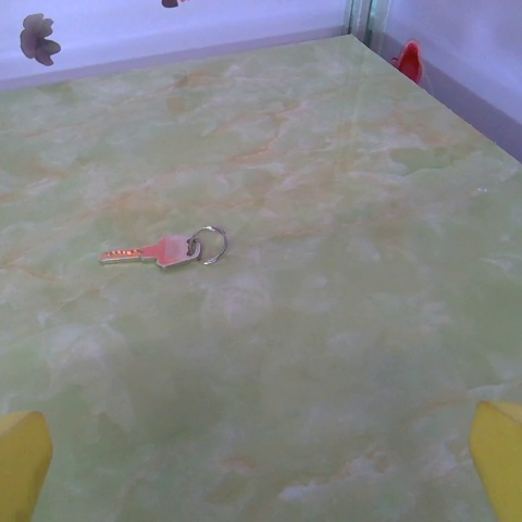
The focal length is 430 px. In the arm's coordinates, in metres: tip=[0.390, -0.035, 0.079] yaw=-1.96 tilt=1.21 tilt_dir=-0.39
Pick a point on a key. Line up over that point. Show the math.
Key: at (161, 252)
Where the gripper would land: (264, 511)
Error right in the picture ≈ -0.049 m
Error up in the picture ≈ 0.120 m
Picture right, in the arm's axes = (cos(yaw), sin(yaw)) = (cos(-1.96), sin(-1.96)) = (-0.379, -0.925)
Picture up, in the arm's axes = (-sin(yaw), cos(yaw)) = (0.925, -0.379)
Move = error right × picture right + error up × picture up = -0.049 × (-0.379, -0.925) + 0.120 × (0.925, -0.379) = (0.130, 0.000) m
New position = tip + move = (0.390, -0.035) + (0.130, 0.000) = (0.520, -0.035) m
Length of the move = √(0.130² + 0.000²) = 0.130 m
Lined up before moving (within 0.02 m)? 0.130 ≥ 0.02, so no
